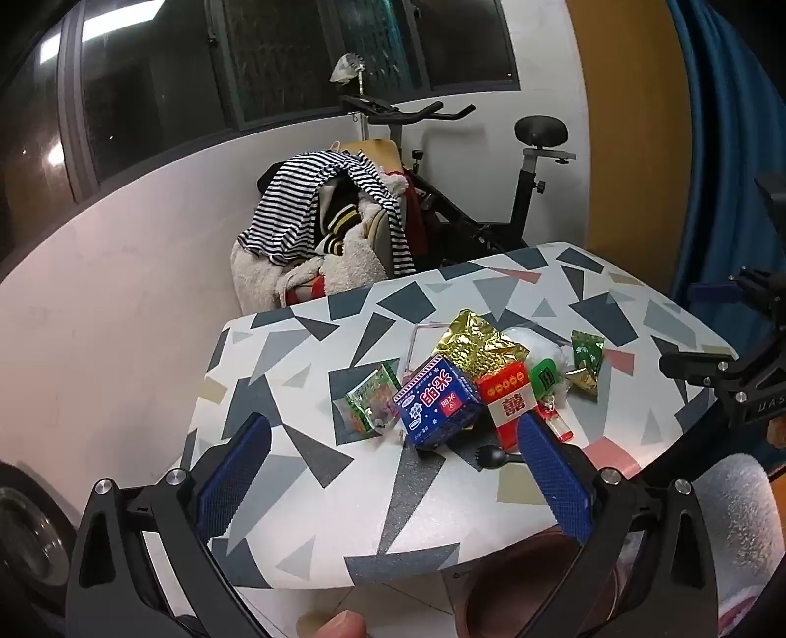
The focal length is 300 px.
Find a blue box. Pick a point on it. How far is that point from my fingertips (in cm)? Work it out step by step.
Where the fingertips would meet: pixel (390, 405), depth ≈ 13.1 cm
Blue box: pixel (437, 402), depth ≈ 32.0 cm
Ahead = object depth - fingertip depth = 32.0 - 13.1 = 18.9 cm
Right of the fingertips ≈ 5.1 cm
Down from the fingertips ≈ 4.7 cm
Straight-line distance = √(ahead² + right² + down²) = √(18.9² + 5.1² + 4.7²) = 20.1 cm
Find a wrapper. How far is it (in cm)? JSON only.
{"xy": [588, 346], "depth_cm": 37.3}
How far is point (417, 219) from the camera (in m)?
1.070
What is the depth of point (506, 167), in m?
1.167
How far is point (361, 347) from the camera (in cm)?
52.6
